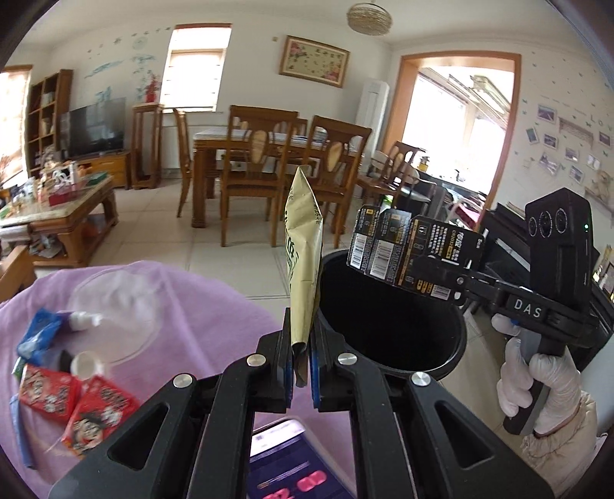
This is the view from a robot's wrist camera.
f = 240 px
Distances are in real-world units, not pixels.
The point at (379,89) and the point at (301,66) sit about 1.2 meters from each other.
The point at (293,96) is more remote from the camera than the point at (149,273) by 2.7 meters.
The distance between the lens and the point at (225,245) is 1.8 meters.
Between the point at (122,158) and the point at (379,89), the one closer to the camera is the point at (122,158).
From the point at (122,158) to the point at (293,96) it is 2.6 meters.
